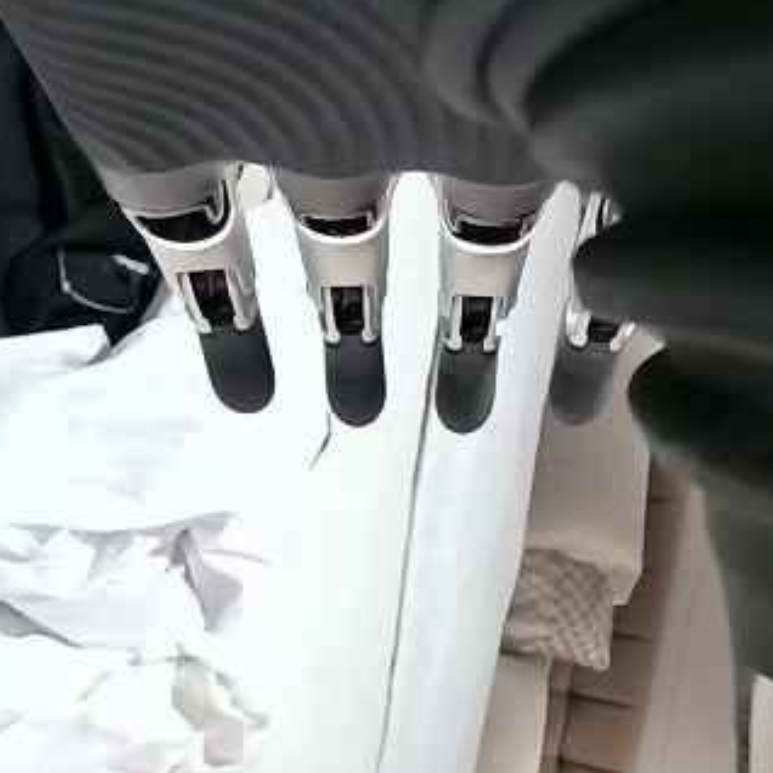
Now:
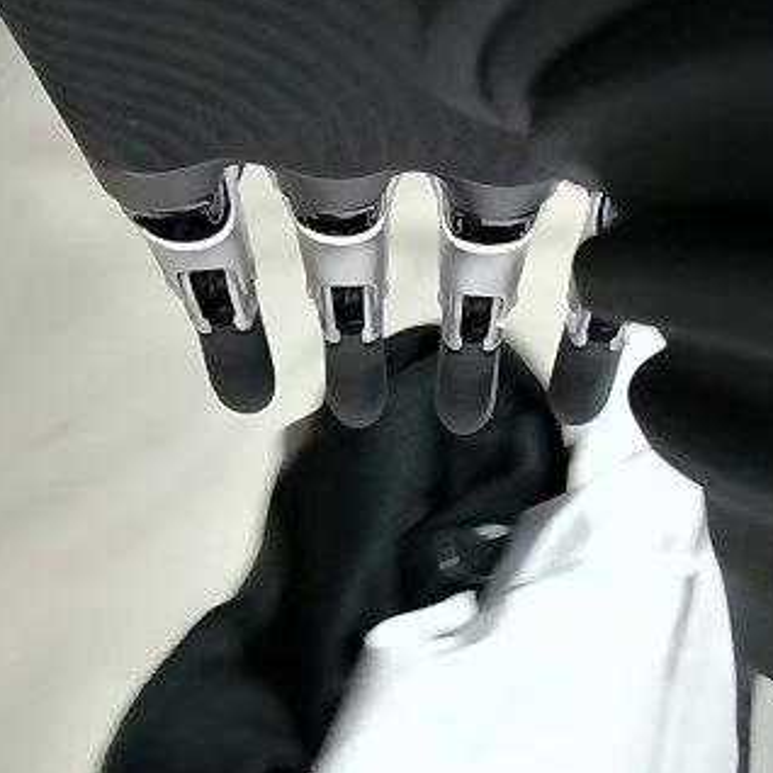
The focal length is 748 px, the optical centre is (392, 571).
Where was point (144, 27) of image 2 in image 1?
on the gripper
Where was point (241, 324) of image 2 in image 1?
on the gripper
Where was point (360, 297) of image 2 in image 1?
on the gripper
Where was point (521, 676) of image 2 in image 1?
[156, 404]
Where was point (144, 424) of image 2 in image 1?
out of view
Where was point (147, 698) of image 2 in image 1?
out of view
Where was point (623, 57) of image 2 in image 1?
on the gripper
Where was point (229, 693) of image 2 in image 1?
out of view
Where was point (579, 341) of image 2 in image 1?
on the gripper
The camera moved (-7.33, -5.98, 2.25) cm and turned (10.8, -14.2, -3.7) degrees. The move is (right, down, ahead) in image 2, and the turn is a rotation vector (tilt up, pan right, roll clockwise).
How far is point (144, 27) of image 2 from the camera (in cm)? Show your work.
In image 1: it moves with the camera, so can't triangulate
Depth ≈ 6.5 cm
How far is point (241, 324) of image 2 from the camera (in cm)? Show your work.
In image 1: it moves with the camera, so can't triangulate
Depth ≈ 13.7 cm
